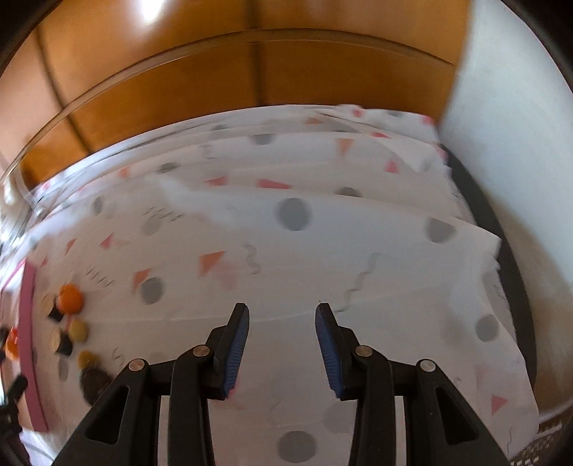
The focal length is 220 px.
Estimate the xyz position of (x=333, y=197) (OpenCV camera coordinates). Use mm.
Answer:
(46, -46, 187)

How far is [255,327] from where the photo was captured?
17.6 centimetres

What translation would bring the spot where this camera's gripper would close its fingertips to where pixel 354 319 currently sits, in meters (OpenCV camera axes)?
(0.061, 0.023, 0.044)

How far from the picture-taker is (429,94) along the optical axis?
275 millimetres

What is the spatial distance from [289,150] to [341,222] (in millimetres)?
125

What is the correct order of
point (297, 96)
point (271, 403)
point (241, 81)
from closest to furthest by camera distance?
point (271, 403), point (241, 81), point (297, 96)

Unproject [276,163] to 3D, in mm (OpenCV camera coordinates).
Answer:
(-6, -105, 255)

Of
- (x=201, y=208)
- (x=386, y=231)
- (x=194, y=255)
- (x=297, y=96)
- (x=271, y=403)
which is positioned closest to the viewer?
(x=271, y=403)

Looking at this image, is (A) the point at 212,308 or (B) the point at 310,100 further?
(B) the point at 310,100

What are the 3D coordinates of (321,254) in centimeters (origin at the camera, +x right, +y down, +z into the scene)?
(3.7, 0.4, 20.0)

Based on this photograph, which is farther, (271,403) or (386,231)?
(386,231)

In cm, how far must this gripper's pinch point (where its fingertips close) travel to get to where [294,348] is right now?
5.8

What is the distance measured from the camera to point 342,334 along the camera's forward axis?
0.288 feet

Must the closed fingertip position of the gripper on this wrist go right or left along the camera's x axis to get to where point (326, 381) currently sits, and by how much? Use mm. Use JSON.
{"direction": "right", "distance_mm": 35}

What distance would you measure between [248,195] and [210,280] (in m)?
0.089

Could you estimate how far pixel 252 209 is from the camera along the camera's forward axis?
0.211 metres

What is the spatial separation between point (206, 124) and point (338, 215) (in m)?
0.282

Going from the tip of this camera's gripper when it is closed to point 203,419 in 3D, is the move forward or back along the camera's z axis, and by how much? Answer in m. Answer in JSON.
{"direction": "back", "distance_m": 0.084}

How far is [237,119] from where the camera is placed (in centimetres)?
31.4

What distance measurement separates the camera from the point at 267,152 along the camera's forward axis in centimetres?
25.0

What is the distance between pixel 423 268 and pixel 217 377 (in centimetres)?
18.9

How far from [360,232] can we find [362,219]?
12mm

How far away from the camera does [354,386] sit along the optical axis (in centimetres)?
6.2

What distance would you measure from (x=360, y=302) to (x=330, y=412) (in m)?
0.099

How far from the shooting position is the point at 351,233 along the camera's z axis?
187 mm

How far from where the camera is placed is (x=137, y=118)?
284mm

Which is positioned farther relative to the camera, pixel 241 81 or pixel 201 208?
pixel 241 81
